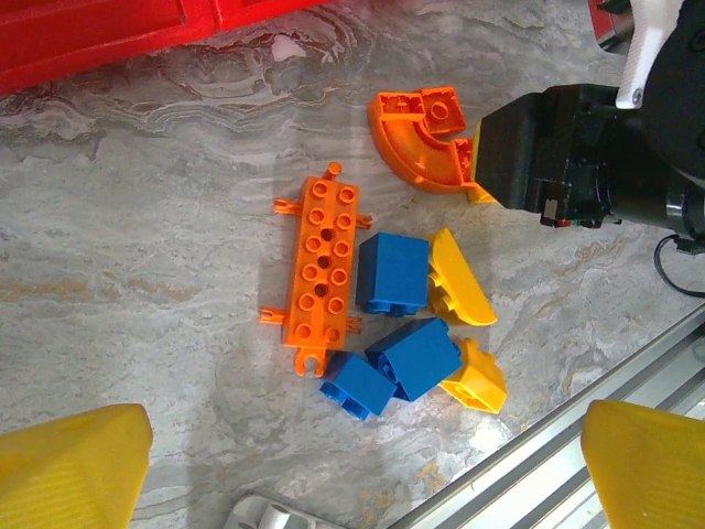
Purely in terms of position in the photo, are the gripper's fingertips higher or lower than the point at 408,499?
higher

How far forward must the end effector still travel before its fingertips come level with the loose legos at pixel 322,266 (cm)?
15.1

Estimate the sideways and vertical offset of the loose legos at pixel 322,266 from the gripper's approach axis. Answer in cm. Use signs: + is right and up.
(-2.3, -3.4)

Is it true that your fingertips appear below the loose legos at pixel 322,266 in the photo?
yes

